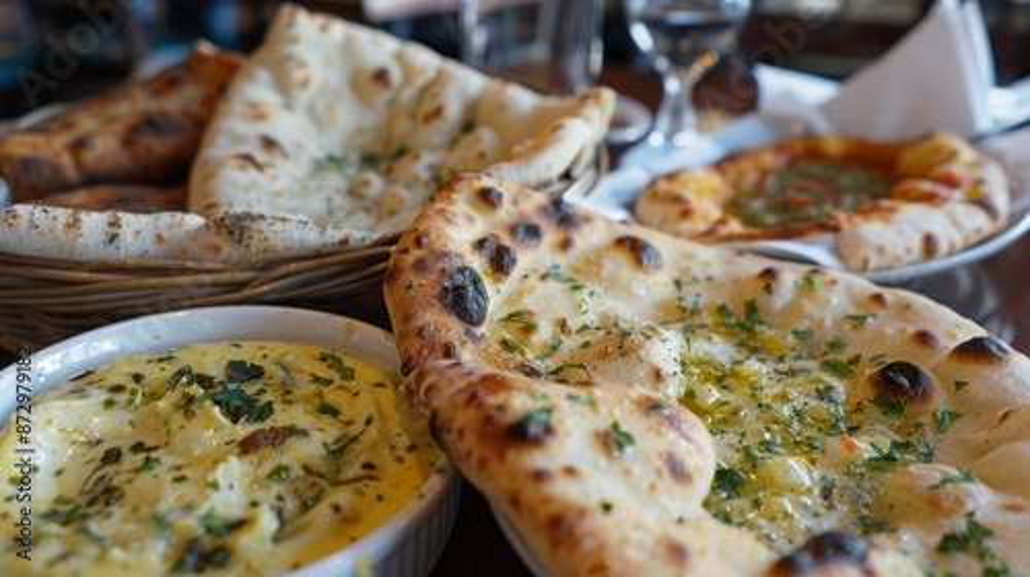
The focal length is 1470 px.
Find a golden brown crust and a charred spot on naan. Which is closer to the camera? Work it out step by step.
Golden brown crust: at (870, 231), depth: about 66.5 cm
Charred spot on naan: at (981, 351), depth: about 52.8 cm
Comparison: 52.8 < 66.5
Answer: charred spot on naan
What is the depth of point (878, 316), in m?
0.564
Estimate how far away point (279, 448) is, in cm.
50.0
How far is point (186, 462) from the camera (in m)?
0.496
